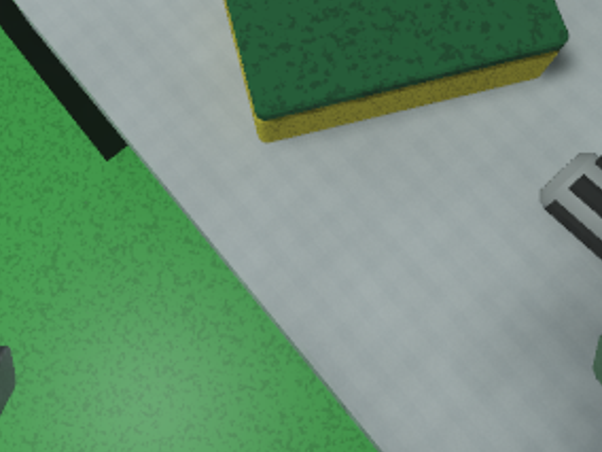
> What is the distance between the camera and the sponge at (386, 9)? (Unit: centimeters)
About 23.0 centimeters from the camera.
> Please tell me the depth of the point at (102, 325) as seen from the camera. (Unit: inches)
Somewhere near 43.1 inches.
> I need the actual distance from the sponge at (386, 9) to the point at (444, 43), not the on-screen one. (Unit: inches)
roughly 0.9 inches
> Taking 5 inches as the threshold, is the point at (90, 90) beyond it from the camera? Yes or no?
Yes.
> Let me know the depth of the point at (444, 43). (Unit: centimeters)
Close to 22.7 centimeters.
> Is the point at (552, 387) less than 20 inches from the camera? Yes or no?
Yes.
